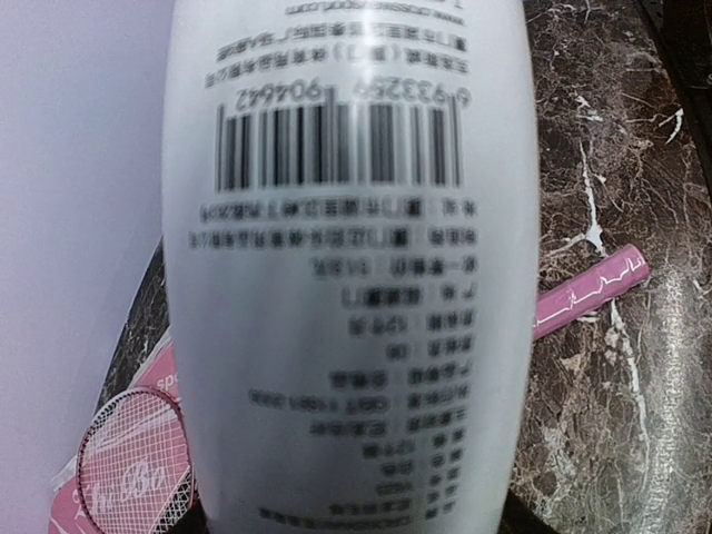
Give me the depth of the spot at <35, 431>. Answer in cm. It's 40.4cm away.
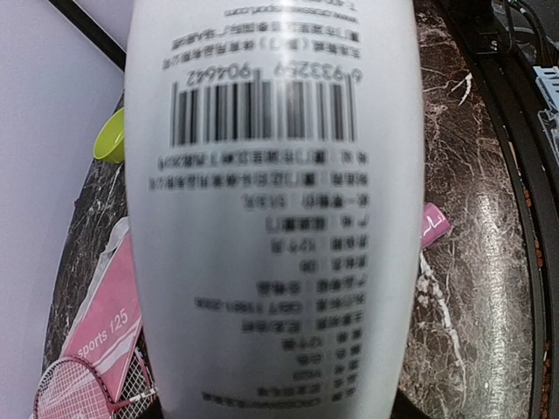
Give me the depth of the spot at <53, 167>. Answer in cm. It's 51.4cm away.
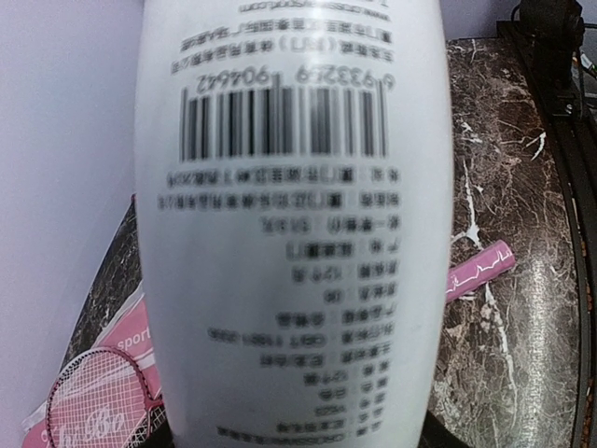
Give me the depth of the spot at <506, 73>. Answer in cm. It's 38.2cm away.
